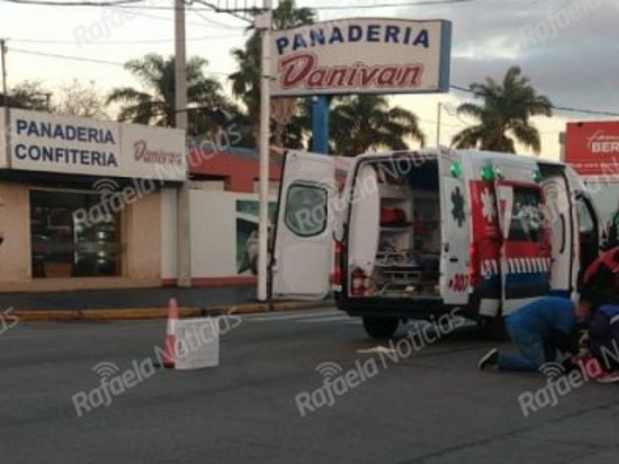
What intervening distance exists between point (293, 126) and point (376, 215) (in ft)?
98.8

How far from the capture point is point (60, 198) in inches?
888

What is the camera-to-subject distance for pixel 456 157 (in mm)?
12063

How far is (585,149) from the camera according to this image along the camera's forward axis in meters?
56.4

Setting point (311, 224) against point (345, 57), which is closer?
point (311, 224)

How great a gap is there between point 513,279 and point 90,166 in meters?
12.5

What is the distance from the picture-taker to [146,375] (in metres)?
10.0

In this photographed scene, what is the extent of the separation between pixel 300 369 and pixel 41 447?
13.9 feet

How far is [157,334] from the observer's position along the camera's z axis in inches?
559

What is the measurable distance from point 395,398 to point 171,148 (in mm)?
16161

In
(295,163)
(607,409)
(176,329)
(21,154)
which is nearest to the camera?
(607,409)

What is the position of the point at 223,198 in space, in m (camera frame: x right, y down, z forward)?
(-2.31, -0.90, 25.41)

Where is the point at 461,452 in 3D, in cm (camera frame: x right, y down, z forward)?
(109, 158, 678)

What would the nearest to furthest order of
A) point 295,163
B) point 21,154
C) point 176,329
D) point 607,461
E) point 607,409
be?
point 607,461 < point 607,409 < point 176,329 < point 295,163 < point 21,154

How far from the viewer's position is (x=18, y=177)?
21.3 m

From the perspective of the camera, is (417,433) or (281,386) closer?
(417,433)

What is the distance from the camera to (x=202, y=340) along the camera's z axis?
10.6 m

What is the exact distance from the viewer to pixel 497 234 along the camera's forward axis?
40.3 ft

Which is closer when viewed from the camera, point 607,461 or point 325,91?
point 607,461

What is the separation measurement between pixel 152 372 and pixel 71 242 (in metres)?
13.2

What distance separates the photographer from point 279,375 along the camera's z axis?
10.1m

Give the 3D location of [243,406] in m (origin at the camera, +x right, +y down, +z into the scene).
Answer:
(-0.58, 1.53, 8.34)

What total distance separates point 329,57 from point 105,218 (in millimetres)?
6823
